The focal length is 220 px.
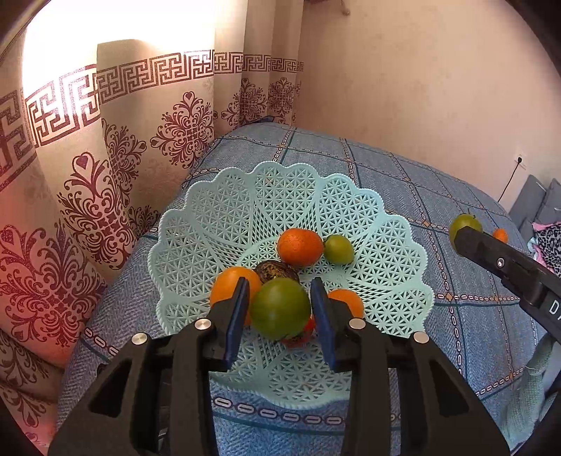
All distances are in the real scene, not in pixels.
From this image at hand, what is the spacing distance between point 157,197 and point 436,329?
45.9cm

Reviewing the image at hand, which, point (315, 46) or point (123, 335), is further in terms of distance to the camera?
point (315, 46)

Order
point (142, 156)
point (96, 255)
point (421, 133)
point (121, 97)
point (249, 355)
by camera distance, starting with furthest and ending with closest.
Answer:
1. point (421, 133)
2. point (142, 156)
3. point (121, 97)
4. point (96, 255)
5. point (249, 355)

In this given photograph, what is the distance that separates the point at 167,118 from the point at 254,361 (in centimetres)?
34.1

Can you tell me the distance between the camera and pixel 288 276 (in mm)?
160

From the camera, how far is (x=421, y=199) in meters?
0.318

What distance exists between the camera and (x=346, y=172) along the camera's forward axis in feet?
1.083

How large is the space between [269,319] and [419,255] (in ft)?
0.449

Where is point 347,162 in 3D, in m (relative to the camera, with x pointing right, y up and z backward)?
(0.126, 0.121, -0.361)

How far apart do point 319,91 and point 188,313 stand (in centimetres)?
111.4

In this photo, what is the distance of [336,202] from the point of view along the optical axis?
0.225 m

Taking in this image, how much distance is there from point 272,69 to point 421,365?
0.766 metres

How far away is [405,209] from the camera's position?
29.3 cm

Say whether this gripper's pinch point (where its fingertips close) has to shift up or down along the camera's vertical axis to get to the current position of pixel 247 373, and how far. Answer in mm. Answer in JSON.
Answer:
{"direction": "down", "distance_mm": 47}

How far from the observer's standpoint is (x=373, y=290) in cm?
17.5

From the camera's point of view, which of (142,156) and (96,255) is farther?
(142,156)

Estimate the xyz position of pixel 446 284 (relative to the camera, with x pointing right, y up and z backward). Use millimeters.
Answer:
(208, -67, -200)

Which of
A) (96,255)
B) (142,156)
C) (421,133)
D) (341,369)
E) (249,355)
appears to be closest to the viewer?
(341,369)

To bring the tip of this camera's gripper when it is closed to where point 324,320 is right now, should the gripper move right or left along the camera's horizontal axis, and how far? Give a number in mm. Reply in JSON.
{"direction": "right", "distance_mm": 20}

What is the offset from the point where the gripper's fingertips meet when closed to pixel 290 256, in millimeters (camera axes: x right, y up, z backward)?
(11, 13, -44)

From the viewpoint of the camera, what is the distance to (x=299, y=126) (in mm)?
1057

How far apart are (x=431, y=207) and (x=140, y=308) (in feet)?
1.396

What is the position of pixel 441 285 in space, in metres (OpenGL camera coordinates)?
(0.197, -0.066, -0.200)

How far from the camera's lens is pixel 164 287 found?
0.120 metres

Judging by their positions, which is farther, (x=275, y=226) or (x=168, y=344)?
(x=275, y=226)

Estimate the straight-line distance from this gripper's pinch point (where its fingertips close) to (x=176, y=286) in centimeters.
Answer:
6.9

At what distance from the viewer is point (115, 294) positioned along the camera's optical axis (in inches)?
5.57
